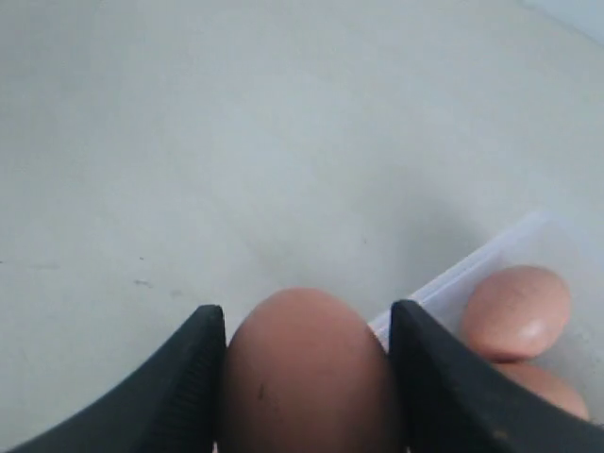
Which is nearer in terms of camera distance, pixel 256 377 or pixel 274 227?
pixel 256 377

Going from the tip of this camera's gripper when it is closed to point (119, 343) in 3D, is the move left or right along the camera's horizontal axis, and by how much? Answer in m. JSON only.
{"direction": "left", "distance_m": 0.116}

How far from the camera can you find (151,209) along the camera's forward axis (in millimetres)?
334

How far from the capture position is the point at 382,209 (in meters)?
0.31

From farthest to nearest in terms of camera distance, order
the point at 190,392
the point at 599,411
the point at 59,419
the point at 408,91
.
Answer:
1. the point at 408,91
2. the point at 59,419
3. the point at 599,411
4. the point at 190,392

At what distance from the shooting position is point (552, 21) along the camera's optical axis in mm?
356

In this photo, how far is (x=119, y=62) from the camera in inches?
15.84

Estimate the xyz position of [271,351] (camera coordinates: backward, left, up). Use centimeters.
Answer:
(-9.8, 0.6, -3.0)

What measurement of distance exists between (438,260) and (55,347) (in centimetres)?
24.9

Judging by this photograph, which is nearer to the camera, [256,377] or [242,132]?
[256,377]

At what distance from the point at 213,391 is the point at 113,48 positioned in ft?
1.26

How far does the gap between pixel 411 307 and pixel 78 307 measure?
0.876 ft

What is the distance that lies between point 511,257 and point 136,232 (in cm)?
24.7

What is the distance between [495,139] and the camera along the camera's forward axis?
319 mm

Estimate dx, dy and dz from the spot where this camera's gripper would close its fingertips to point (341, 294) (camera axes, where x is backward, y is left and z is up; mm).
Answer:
(-168, -24, -19)

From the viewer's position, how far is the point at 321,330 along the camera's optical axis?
3.98 inches

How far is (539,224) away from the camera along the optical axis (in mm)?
290

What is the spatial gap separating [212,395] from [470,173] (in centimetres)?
25.5

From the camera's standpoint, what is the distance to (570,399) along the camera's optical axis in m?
0.21

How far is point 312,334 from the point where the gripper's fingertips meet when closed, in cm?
2.1

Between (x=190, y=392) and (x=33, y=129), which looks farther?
(x=33, y=129)

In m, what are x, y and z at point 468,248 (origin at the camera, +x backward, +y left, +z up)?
(-0.289, -0.104, -0.024)

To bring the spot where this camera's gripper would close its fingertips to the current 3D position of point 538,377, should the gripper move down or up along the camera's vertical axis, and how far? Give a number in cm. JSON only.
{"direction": "down", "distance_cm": 4.3}

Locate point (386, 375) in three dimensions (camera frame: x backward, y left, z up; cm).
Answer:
(-10.2, -1.9, -3.6)

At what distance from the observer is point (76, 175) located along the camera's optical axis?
357 mm

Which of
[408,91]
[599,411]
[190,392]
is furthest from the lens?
[408,91]

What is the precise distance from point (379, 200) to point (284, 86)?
124 mm
